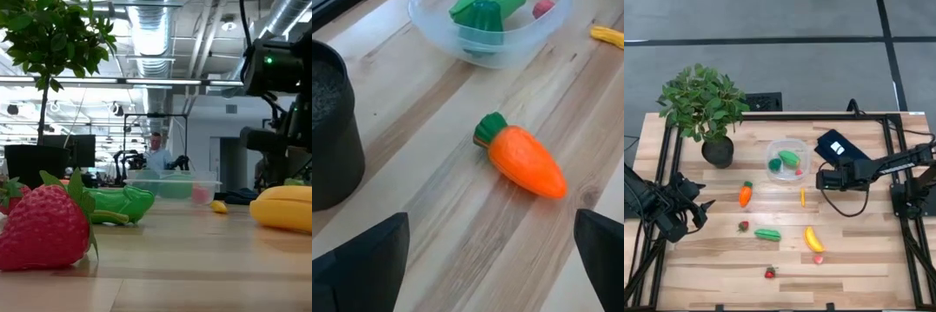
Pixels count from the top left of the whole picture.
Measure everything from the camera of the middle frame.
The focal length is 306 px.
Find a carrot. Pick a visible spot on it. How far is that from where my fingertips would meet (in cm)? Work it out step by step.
Where the fingertips would meet: pixel (491, 224), depth ≈ 11.0 cm
Carrot: pixel (525, 161), depth ≈ 24.0 cm
Ahead = object depth - fingertip depth = 24.0 - 11.0 = 13.0 cm
Right of the fingertips ≈ 3.9 cm
Down from the fingertips ≈ -2.7 cm
Straight-line distance = sqrt(ahead^2 + right^2 + down^2) = sqrt(13.0^2 + 3.9^2 + (-2.7)^2) = 13.8 cm
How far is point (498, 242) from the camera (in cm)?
24.0
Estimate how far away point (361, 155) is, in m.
0.268
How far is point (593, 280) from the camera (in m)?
0.094
